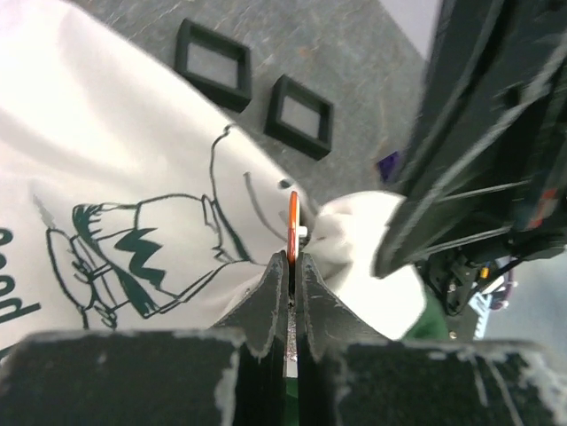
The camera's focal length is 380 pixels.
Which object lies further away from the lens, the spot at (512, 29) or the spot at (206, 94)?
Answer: the spot at (206, 94)
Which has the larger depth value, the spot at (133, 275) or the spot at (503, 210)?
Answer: the spot at (133, 275)
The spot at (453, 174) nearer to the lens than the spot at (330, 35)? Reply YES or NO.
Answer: YES
